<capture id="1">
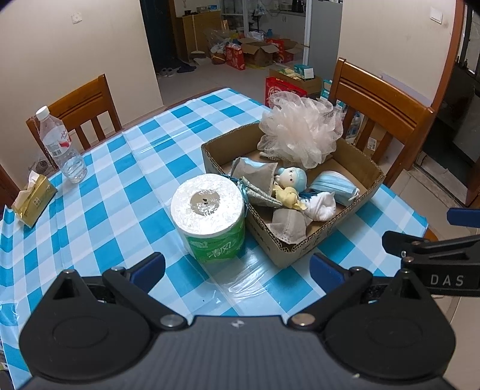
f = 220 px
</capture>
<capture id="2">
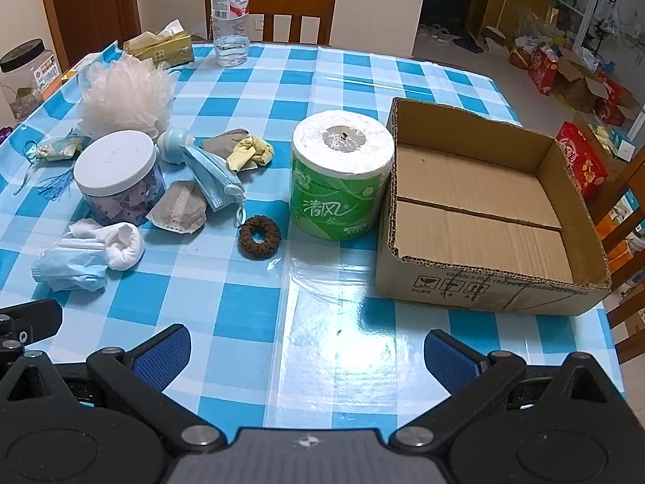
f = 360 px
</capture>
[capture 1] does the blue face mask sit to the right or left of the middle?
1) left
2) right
2
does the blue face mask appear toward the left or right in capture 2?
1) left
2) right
1
